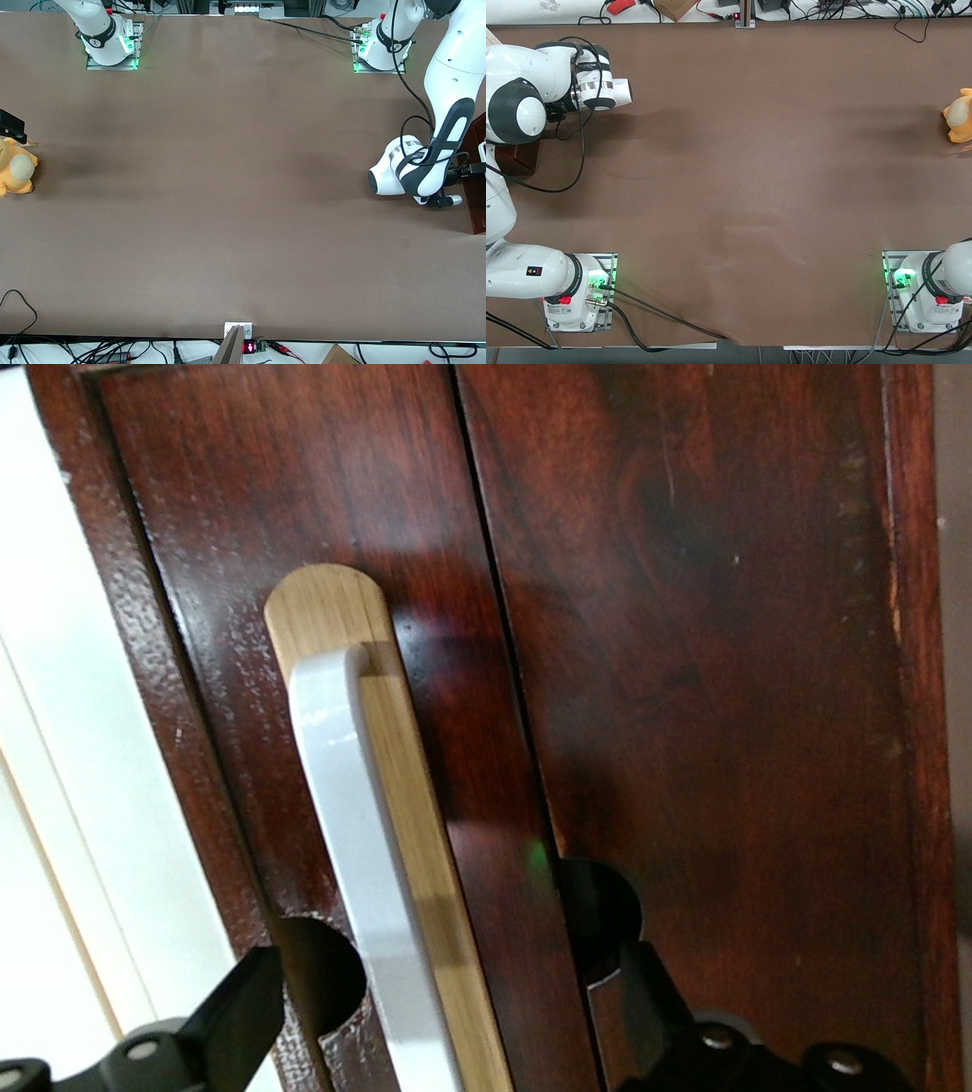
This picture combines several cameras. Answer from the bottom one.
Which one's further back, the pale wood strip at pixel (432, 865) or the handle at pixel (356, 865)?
The pale wood strip
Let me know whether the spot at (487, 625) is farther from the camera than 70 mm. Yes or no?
Yes
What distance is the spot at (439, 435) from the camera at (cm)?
Approximately 14.3 cm
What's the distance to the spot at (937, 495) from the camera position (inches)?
Approximately 5.8 in
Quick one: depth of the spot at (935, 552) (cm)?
Approximately 15.1 cm
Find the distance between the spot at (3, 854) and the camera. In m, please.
Approximately 0.162 m
